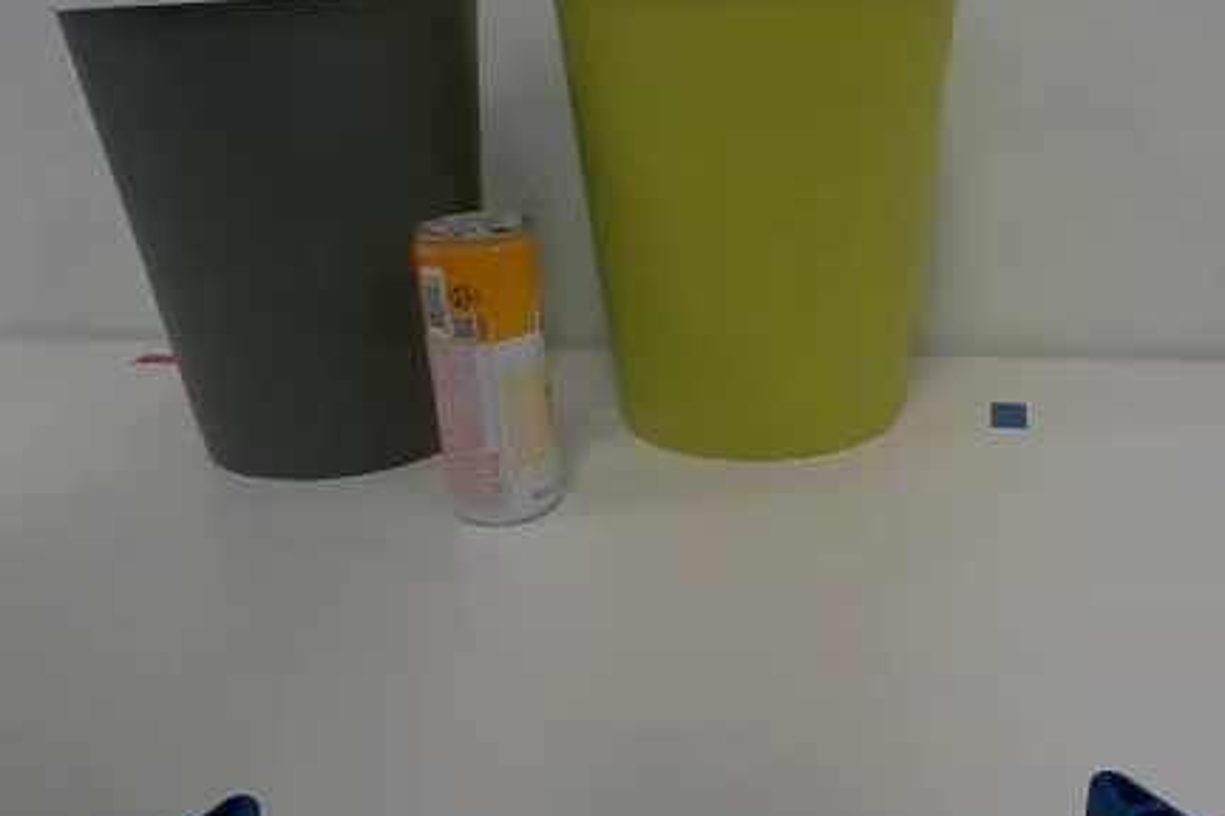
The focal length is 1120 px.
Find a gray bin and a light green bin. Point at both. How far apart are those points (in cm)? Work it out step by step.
Gray bin: pixel (284, 228), depth ≈ 50.4 cm
Light green bin: pixel (755, 205), depth ≈ 50.0 cm
Difference in the image plane ≈ 21.4 cm
Depth difference = 50.4 - 50.0 = 0.4 cm
Straight-line distance = √(difference in the image plane² + depth difference²) = √(21.4² + 0.4²) = 21.4 cm
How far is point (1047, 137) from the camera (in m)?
0.63
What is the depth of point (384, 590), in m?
0.46
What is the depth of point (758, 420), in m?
0.56
